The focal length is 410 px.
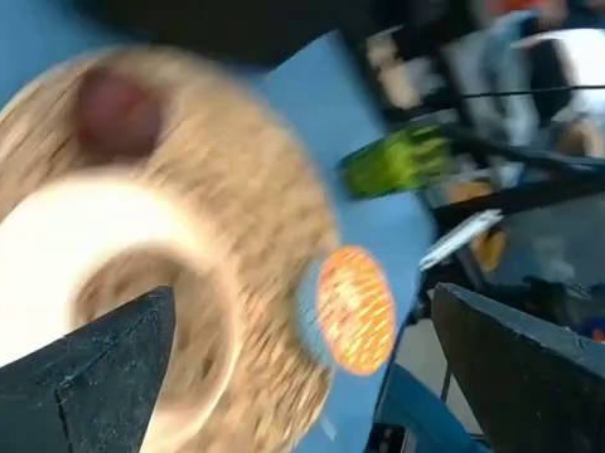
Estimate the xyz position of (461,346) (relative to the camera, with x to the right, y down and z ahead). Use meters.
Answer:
(0.034, 0.026, 0.091)

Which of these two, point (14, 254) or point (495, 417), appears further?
point (14, 254)

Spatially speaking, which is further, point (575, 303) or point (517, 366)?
point (575, 303)

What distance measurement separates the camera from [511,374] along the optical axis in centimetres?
7.6

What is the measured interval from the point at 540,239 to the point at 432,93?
0.689 metres

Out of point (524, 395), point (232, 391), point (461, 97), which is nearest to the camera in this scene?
point (524, 395)

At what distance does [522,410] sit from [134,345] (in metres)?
0.070

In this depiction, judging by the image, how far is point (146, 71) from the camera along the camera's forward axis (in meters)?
0.338

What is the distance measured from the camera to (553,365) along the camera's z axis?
66mm

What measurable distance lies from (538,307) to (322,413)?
556 mm

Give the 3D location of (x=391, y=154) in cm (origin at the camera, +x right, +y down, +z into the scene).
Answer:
(10.4, -8.6, 49.3)

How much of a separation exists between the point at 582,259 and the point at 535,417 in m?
1.316

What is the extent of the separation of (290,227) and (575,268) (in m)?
1.051

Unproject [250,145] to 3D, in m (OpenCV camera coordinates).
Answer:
(-0.054, -0.083, 0.415)

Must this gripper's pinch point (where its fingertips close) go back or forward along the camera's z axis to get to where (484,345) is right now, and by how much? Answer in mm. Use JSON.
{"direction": "back", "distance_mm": 27}

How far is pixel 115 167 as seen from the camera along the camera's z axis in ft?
0.963

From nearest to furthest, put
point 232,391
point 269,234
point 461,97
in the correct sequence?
point 232,391 < point 269,234 < point 461,97

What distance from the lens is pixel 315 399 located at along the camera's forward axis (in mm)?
400

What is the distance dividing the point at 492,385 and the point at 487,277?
84.5 centimetres

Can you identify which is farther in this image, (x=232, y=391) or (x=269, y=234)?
(x=269, y=234)

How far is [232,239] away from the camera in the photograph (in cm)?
36.6

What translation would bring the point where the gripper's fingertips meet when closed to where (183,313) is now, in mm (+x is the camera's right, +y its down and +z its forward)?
(-86, 42, 172)

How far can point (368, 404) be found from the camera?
18.52 inches

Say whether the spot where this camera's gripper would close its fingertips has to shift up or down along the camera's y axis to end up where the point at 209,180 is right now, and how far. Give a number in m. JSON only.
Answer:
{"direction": "up", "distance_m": 0.061}

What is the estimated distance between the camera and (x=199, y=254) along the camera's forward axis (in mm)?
319

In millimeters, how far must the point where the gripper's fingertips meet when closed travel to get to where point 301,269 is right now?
321

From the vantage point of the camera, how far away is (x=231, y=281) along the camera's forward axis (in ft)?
1.075
